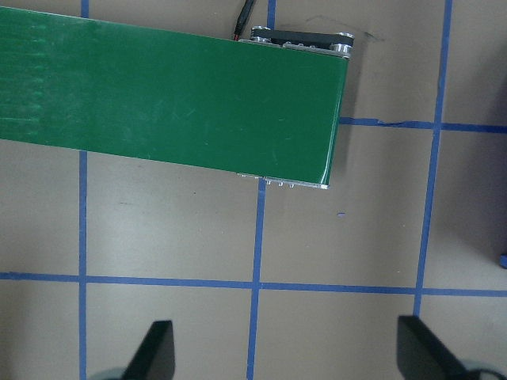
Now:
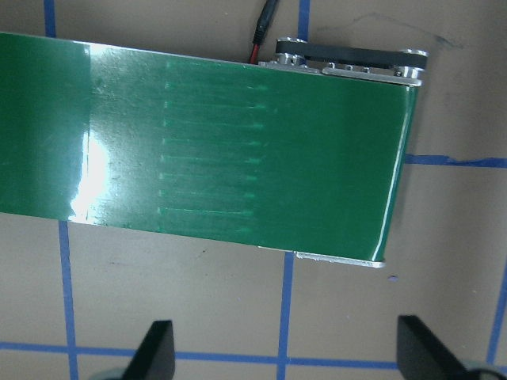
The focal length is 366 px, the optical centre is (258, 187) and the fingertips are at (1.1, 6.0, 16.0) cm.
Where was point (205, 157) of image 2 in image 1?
[191, 104]
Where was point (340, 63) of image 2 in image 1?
[295, 43]
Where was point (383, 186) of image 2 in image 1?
[325, 129]
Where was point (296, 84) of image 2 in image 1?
[262, 54]
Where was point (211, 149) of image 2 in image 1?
[196, 98]
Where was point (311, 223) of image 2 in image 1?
[274, 154]
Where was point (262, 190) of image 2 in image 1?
[235, 129]
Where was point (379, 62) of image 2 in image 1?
[321, 42]
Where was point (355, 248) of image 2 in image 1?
[307, 174]
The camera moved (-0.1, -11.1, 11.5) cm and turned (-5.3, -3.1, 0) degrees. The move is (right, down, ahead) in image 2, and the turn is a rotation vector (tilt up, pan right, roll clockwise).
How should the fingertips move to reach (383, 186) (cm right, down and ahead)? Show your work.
Match in image 1: (325, 129)
Lens distortion: small
Corrected for the turn = (325, 129) rotated by (5.3, 3.1, 0) degrees = (347, 93)
Parallax in y = 93 − 186 = -93 px
Pixels from centre = 93 − 187 = -94 px
Depth = (focal length × move down − pixels from centre × move ahead) / parallax = (366 × (-11.1) − (-94) × 11.5) / (-93) = (-4062.6 − (-1081)) / (-93) = -2981.6 / (-93) = 32.1 cm
Right of the camera = (x − centre x) × depth / focal length = (383 − 258) × 32.1 / 366 = 11.0 cm
Down from the camera = (y − centre y) × depth / focal length = (186 − 187) × 32.1 / 366 = -0.1 cm
Offset = (right, down, depth) − fingertips = (11.0, -0.1, 32.1) − (1.1, 6.0, 16.0) = (9.9, -6.1, 16.1) cm
If I closed now, would that point be between the fingertips? no
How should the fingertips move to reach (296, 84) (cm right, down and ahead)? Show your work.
Match in image 1: (262, 54)
Lens distortion: small
Corrected for the turn = (262, 54) rotated by (5.3, 3.1, 0) degrees = (282, 14)
Parallax in y = 14 − 84 = -70 px
Pixels from centre = 14 − 187 = -173 px
Depth = (focal length × move down − pixels from centre × move ahead) / parallax = (366 × (-11.1) − (-173) × 11.5) / (-70) = (-4062.6 − (-1989.5)) / (-70) = -2073.1 / (-70) = 29.6 cm
Right of the camera = (x − centre x) × depth / focal length = (296 − 258) × 29.6 / 366 = 3.1 cm
Down from the camera = (y − centre y) × depth / focal length = (84 − 187) × 29.6 / 366 = -8.3 cm
Offset = (right, down, depth) − fingertips = (3.1, -8.3, 29.6) − (1.1, 6.0, 16.0) = (2.0, -14.3, 13.6) cm
If I closed now, would that point be between the fingertips? no
